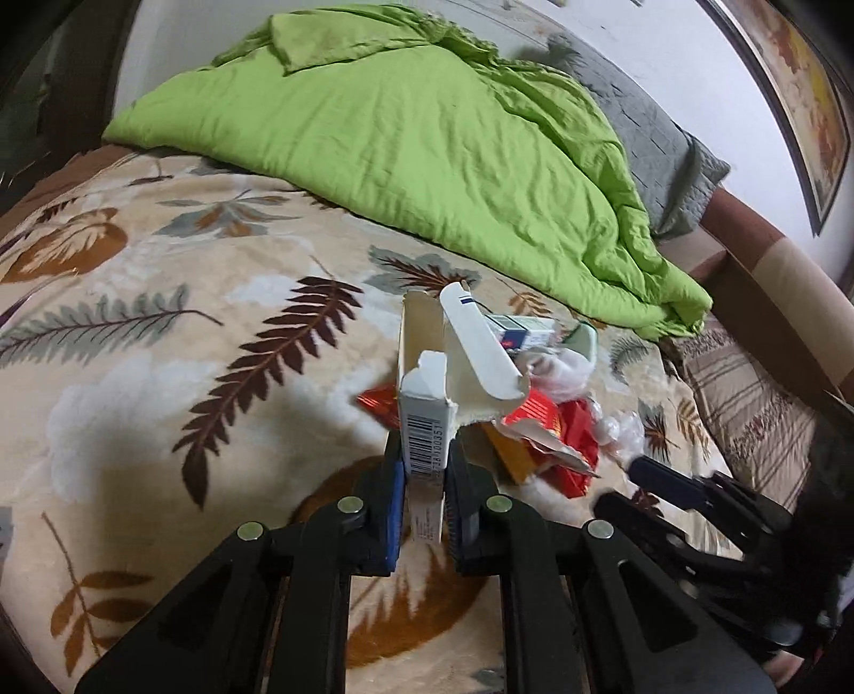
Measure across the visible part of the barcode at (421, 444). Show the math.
Real size: about 1.0 cm
Edge pixels: (406, 444), (441, 444)
Size in pixels = 441 - 406 = 35 px
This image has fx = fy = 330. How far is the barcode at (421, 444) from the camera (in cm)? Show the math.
Distance from the camera = focal length * real size / size in pixels = 330 * 1.0 / 35 = 9.4 cm
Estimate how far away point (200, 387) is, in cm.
16.5
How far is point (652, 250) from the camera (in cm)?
57.1
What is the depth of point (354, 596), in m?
0.13
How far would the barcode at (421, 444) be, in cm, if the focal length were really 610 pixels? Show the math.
Distance from the camera = focal length * real size / size in pixels = 610 * 1.0 / 35 = 17.4 cm
